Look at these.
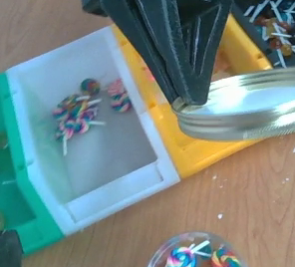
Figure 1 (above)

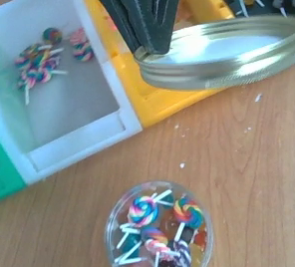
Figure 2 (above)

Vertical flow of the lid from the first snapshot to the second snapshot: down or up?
up
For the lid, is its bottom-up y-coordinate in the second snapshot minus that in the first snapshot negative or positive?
positive
